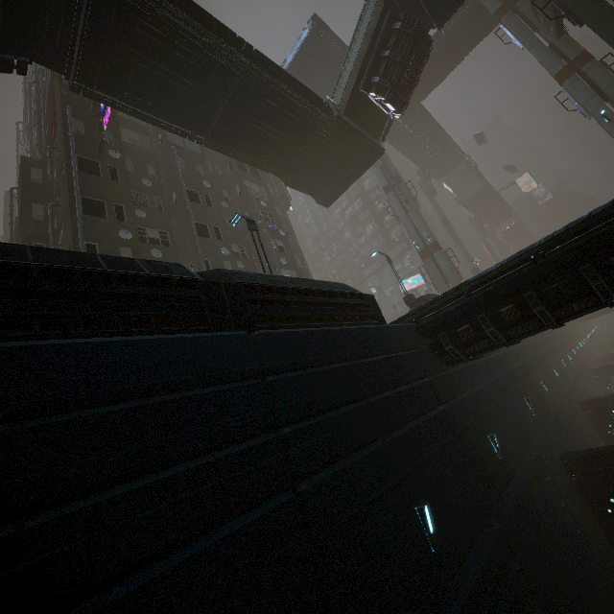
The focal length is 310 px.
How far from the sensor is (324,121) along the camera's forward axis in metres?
19.3

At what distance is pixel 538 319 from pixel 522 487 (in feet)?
19.0

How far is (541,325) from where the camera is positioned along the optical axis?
8945 millimetres

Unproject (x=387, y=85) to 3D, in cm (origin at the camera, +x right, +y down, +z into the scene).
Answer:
(471, -1300, 1805)

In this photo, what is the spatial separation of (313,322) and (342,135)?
17.3 meters

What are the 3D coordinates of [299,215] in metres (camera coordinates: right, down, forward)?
(-1.71, -21.77, 72.94)

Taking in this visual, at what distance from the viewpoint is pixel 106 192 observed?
55.8ft

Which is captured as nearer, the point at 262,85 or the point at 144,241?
the point at 262,85

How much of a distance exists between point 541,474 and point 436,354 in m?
6.59

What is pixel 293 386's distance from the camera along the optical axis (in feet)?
19.4

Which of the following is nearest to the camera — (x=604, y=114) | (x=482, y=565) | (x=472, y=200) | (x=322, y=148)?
(x=482, y=565)

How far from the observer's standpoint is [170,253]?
19.6 metres

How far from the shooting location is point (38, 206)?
18828mm

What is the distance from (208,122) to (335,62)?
21.9m

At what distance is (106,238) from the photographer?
1568 centimetres

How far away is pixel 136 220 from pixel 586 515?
27058mm

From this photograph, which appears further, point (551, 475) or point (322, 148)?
point (322, 148)

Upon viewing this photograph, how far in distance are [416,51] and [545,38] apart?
16.2 metres

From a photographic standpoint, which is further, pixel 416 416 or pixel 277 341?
pixel 416 416

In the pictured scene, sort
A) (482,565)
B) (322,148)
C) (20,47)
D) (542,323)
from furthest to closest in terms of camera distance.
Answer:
(322,148) > (20,47) > (542,323) > (482,565)

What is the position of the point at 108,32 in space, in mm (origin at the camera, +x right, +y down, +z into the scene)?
(-7814, -10842, 12109)

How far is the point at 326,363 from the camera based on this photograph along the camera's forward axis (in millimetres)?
7180

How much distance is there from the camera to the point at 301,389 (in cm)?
600
